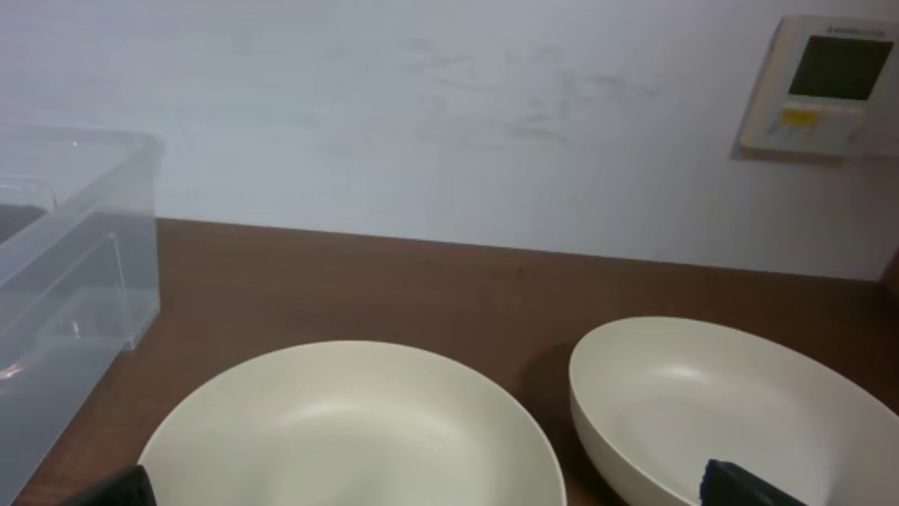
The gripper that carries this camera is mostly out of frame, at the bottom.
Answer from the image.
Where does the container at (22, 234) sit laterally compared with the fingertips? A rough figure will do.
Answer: About 7 inches to the left, I think.
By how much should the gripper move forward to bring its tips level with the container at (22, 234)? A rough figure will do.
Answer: 6 inches ahead.
